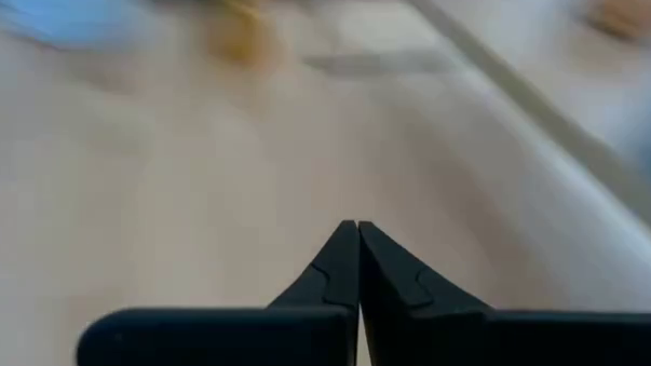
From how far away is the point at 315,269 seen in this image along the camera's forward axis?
2.85 inches

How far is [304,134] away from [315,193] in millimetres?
68

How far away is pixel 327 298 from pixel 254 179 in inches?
8.83

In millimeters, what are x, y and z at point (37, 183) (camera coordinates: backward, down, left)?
(-243, 0, 201)

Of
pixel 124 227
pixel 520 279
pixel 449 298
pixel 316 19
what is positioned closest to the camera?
pixel 449 298

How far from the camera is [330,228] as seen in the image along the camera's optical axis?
261 mm

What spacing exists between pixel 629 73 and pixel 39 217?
0.35 metres

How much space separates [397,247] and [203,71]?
0.33m

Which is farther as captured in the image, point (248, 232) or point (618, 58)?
point (248, 232)

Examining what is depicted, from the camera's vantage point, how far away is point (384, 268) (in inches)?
2.91

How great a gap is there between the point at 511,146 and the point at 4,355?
418 mm

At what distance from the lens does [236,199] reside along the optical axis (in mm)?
263

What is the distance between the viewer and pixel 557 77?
6.13 inches

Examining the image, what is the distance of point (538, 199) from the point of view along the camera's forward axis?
318 millimetres

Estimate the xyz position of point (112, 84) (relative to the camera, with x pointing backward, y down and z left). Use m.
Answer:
(-0.317, -0.090, 0.194)

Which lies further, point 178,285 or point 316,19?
point 316,19

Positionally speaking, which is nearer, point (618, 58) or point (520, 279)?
point (618, 58)

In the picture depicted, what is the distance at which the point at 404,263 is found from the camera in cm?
7.6

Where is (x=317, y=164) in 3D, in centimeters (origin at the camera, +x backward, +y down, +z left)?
(-29.8, -1.6, 0.6)

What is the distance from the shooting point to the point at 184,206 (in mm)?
252

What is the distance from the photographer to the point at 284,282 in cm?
22.9

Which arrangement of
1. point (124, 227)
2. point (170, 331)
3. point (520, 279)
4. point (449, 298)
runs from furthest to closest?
point (520, 279) → point (124, 227) → point (449, 298) → point (170, 331)

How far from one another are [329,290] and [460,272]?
0.22m
